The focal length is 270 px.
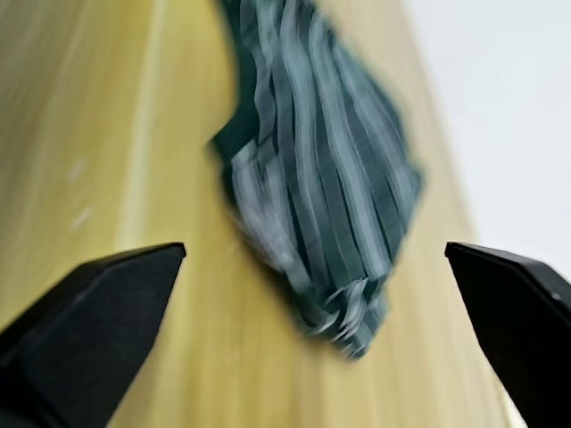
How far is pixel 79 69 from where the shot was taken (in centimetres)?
14.8

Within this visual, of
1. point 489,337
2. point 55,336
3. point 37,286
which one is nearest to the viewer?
point 55,336

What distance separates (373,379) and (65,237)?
0.251 metres

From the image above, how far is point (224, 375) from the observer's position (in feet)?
0.497

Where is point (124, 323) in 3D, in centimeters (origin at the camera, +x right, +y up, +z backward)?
(-4.1, -2.4, -6.8)

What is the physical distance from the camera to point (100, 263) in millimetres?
66

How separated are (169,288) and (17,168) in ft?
0.324

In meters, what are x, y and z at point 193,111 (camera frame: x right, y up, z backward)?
(-0.068, 0.080, -0.189)

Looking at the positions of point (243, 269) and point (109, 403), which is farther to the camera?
point (243, 269)

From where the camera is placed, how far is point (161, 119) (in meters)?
0.171

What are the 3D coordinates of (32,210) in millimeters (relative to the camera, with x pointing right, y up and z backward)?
(-114, 7, -118)

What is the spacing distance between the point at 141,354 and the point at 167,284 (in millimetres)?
20

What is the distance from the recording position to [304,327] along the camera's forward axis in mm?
198

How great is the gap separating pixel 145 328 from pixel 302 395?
0.148m

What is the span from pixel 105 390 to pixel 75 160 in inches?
4.76

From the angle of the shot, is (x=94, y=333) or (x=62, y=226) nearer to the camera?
(x=94, y=333)

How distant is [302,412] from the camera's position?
0.599ft

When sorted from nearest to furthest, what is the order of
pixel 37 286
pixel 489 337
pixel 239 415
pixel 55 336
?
pixel 55 336
pixel 489 337
pixel 37 286
pixel 239 415

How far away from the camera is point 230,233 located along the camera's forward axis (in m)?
0.180

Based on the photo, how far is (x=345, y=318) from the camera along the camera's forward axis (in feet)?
0.671

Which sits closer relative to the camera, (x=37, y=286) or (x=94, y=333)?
(x=94, y=333)

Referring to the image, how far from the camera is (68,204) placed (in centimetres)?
12.8

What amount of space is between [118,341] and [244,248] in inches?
4.68
